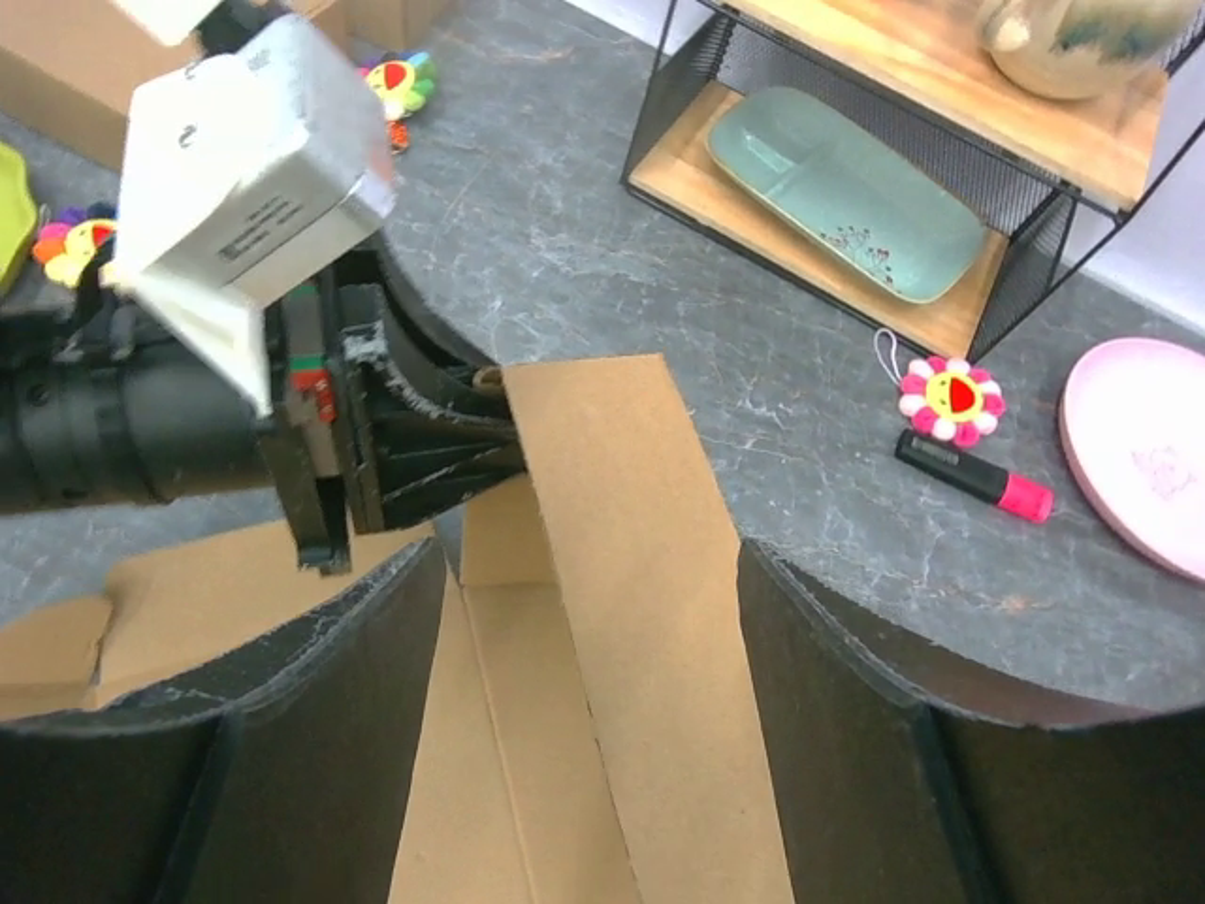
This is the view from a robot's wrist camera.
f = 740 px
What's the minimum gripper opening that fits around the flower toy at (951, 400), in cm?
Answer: About 6.9 cm.
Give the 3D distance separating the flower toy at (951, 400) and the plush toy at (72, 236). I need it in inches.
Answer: About 22.8 in.
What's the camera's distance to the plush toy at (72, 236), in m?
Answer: About 0.443 m.
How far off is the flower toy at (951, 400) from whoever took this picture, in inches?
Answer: About 20.1 in.
